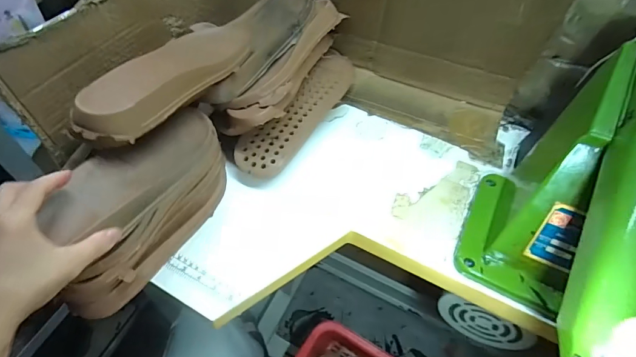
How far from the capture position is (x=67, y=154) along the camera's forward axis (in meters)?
0.466

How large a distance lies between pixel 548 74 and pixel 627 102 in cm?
24.1

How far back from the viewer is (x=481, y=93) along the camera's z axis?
0.698m

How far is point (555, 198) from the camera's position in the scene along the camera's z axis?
45.7 cm

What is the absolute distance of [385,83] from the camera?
72.0 centimetres

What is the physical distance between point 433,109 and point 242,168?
0.370m

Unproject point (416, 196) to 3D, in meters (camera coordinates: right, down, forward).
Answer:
(0.146, 0.028, 0.582)

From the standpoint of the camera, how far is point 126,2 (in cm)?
48.3

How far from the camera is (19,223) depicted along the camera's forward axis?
0.879ft

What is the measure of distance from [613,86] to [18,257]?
0.591m

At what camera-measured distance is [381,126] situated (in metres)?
0.669

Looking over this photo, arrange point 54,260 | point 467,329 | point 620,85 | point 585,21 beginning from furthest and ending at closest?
point 467,329, point 585,21, point 620,85, point 54,260

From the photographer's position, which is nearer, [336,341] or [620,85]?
[620,85]

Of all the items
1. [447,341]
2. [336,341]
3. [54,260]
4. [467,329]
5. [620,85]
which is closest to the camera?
[54,260]

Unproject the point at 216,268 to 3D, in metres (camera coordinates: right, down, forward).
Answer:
(-0.176, 0.155, 0.614)

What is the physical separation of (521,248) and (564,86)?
305mm

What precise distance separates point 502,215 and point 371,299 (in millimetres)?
718

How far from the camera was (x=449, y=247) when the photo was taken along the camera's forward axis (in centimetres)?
53.6

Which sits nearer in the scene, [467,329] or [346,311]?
[467,329]

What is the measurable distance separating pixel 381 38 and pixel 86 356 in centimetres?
83.3

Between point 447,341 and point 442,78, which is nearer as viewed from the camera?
point 442,78

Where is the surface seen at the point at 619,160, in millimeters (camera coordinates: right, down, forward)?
(278, -16, 379)

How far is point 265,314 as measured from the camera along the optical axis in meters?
1.048
